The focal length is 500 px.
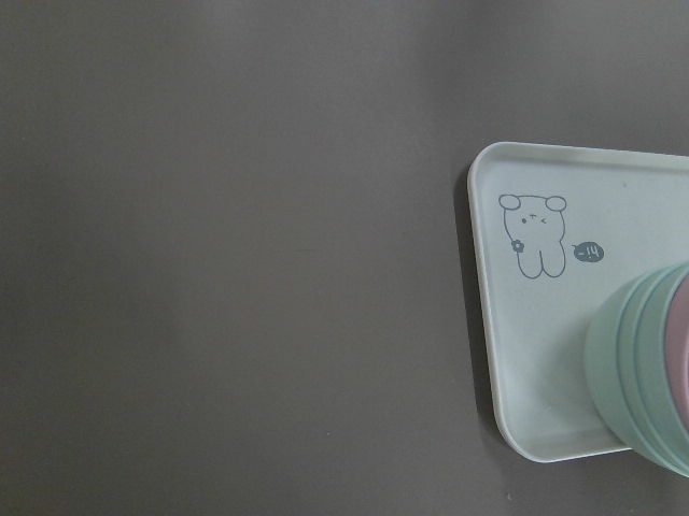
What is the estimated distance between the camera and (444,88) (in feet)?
1.213

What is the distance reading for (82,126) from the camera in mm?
287

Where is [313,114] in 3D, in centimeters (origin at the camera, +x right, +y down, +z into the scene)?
(-2.1, -9.8, 33.3)

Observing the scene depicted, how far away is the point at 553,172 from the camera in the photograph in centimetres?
38.4

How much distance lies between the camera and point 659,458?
282 mm

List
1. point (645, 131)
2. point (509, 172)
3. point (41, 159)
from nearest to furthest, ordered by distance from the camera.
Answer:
point (41, 159) < point (509, 172) < point (645, 131)

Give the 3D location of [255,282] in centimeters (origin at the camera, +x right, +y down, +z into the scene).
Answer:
(-5.3, 1.3, 29.9)

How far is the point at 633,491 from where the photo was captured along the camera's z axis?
0.349 metres

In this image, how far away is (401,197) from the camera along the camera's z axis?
0.340 m

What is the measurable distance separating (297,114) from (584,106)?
0.241 metres

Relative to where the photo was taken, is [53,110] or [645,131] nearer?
[53,110]

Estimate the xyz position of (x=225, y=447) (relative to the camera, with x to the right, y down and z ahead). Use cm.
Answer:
(-6.6, 10.3, 27.6)

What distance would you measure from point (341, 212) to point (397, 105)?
0.092 meters

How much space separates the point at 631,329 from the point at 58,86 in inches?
14.20

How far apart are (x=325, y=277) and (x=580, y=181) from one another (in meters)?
0.222

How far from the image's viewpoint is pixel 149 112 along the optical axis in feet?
0.986

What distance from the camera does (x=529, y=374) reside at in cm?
34.1

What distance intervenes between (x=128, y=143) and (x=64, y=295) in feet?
0.308

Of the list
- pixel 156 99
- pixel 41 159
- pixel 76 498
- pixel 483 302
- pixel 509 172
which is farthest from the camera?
pixel 509 172

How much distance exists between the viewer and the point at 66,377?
259 mm

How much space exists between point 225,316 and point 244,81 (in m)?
0.152

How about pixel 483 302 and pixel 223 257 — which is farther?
pixel 483 302
